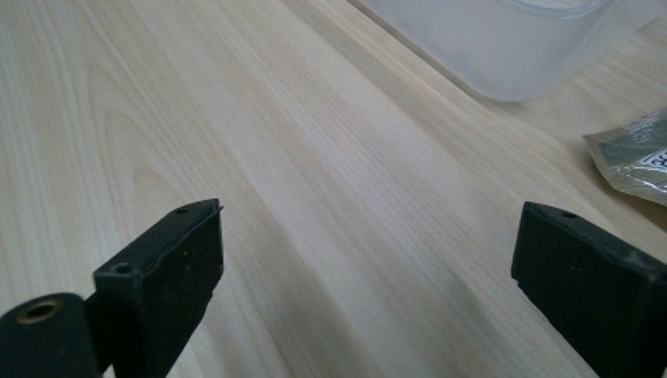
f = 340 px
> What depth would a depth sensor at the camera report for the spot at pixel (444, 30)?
Looks like 146 millimeters.
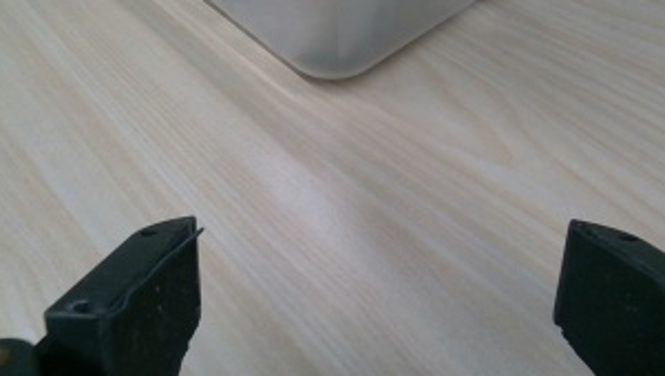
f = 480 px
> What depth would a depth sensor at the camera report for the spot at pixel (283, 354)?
Looks like 141 millimeters.
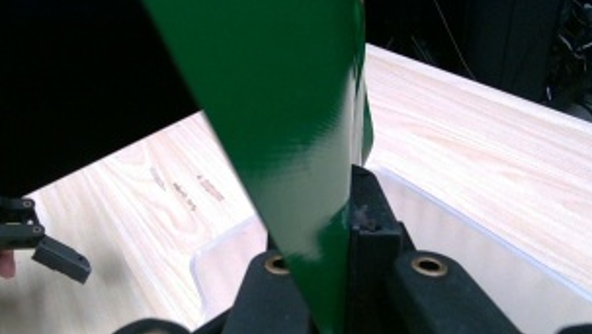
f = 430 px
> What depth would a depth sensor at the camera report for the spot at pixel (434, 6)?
Looks like 1322 millimeters.
